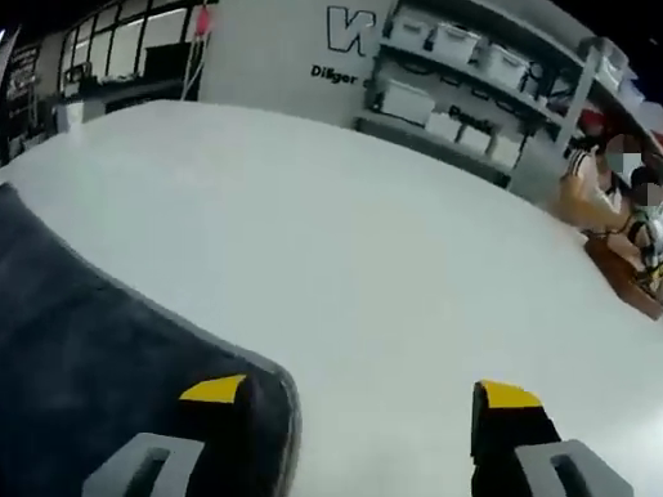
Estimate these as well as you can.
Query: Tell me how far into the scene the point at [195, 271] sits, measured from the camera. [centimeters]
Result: Approximately 21.1 centimeters.
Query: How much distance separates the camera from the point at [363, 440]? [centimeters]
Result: Depth: 13.2 centimeters.
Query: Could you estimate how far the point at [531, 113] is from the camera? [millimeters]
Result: It's 1776 millimeters away.
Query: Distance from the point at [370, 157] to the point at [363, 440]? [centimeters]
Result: Just about 56.2 centimeters.
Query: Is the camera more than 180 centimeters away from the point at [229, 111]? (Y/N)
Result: N
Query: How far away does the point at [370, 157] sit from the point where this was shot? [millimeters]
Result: About 589 millimeters from the camera.
